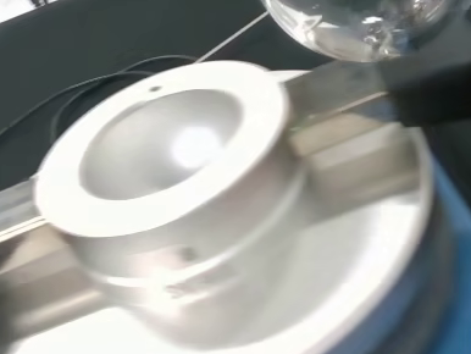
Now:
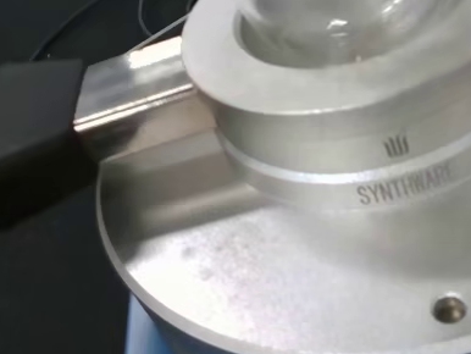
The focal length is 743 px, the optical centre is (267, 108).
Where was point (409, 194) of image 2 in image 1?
[207, 287]
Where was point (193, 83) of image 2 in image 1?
[43, 215]
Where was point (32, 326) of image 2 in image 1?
out of view
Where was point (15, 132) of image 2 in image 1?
out of view
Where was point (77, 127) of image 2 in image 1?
out of view
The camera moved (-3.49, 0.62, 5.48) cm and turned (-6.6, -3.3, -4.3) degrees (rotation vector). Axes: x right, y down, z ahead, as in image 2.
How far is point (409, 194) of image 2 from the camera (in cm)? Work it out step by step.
Match in image 1: (207, 287)
Lens distortion: small
Without the rotation = (207, 287) rotated by (6.6, 3.3, 4.3) degrees = (241, 195)
Shift in x = 241 - 409 = -168 px
Pixels from centre = 241 - 267 = -26 px
Depth = (focal length * move right - pixels from centre * move ahead) / shift = (743 * (-3.49) - (-26) * 5.48) / (-168) = (-2593.07 - (-142.48)) / (-168) = -2450.59 / (-168) = 14.6 cm
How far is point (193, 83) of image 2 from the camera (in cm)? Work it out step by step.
Match in image 1: (43, 215)
Lens distortion: small
Without the rotation = (43, 215) rotated by (6.6, 3.3, 4.3) degrees = (87, 113)
Shift in x = 87 - 193 = -106 px
Pixels from centre = 87 - 267 = -180 px
Depth = (focal length * move right - pixels from centre * move ahead) / shift = (743 * (-3.49) - (-180) * 5.48) / (-106) = (-2593.07 - (-986.4)) / (-106) = -1606.67 / (-106) = 15.2 cm
